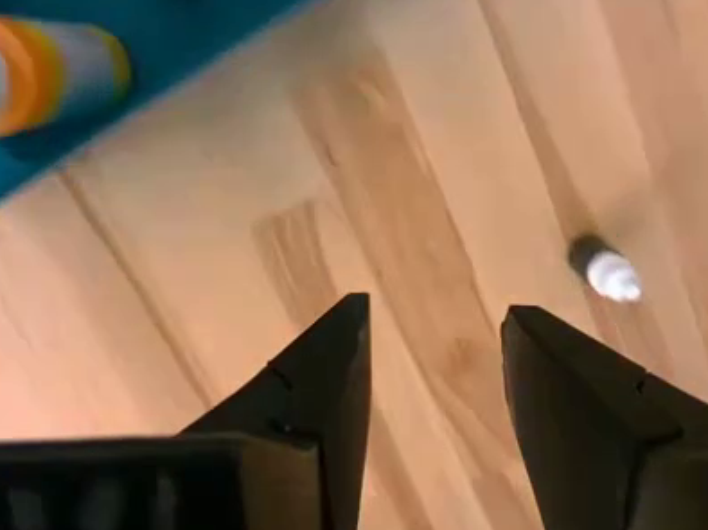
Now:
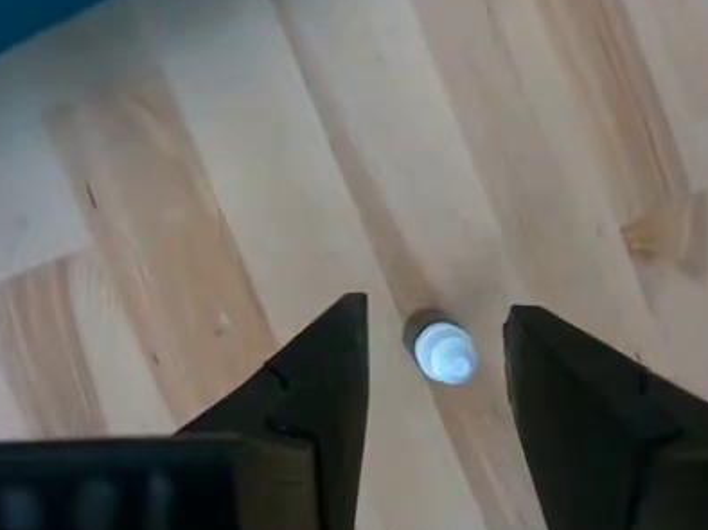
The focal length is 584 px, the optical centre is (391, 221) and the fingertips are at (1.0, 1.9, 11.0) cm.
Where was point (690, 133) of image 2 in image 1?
out of view
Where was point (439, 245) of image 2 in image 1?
[599, 186]
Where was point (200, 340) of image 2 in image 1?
[413, 261]
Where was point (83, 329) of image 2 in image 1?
[327, 255]
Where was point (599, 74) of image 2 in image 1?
out of view
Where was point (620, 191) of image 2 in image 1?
out of view
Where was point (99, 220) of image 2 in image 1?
[336, 173]
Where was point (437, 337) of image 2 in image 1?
[601, 260]
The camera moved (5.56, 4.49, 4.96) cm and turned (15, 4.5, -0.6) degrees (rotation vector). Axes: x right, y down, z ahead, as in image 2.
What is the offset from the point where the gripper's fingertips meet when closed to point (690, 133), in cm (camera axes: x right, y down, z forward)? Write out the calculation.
Match in image 1: out of view, so can't triangulate
Depth ≈ 22.4 cm
Right of the camera = (x - centre x) × depth / focal length = (690 - 391) × 22.4 / 584 = 11.5 cm
Down from the camera = (y - centre y) × depth / focal length = (133 - 221) × 22.4 / 584 = -3.4 cm
From the fingertips = (right, down, depth) - fingertips = (11.5, -3.4, 22.4) - (1.0, 1.9, 11.0) = (10.5, -5.3, 11.4) cm
Between the fingers? no
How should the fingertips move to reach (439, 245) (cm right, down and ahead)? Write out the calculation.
Match in image 1: (599, 186)
Lens distortion: small
Corrected for the turn = (599, 186) rotated by (-15, -4.5, 0.6) degrees = (551, 342)
Disparity in x = 551 - 439 = 112 px
Pixels from centre = 551 - 391 = 160 px
Depth = (focal length × move right - pixels from centre × move ahead) / disparity = (584 × 5.56 - 160 × 4.96) / 112 = (3247.04 - 793.6) / 112 = 2453.44 / 112 = 21.9 cm
Right of the camera = (x - centre x) × depth / focal length = (439 - 391) × 21.9 / 584 = 1.8 cm
Down from the camera = (y - centre y) × depth / focal length = (245 - 221) × 21.9 / 584 = 0.9 cm
From the fingertips = (right, down, depth) - fingertips = (1.8, 0.9, 21.9) - (1.0, 1.9, 11.0) = (0.8, -1.0, 10.9) cm
Between the fingers? no
